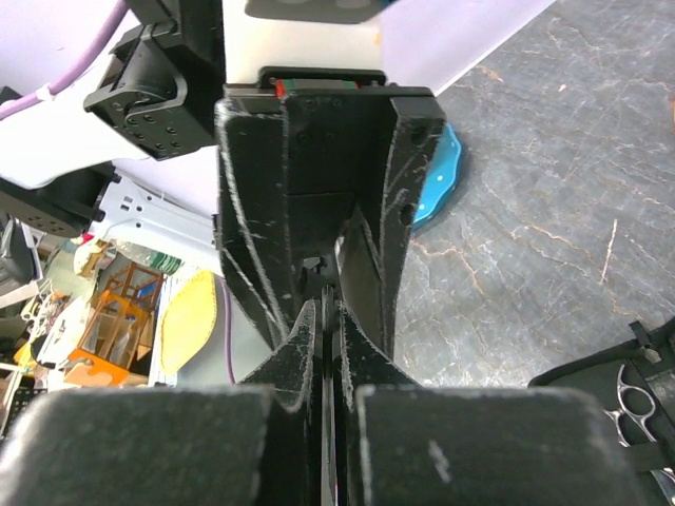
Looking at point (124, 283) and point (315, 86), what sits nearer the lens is point (315, 86).
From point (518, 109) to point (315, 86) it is 48.8 centimeters.
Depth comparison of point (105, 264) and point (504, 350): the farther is point (105, 264).
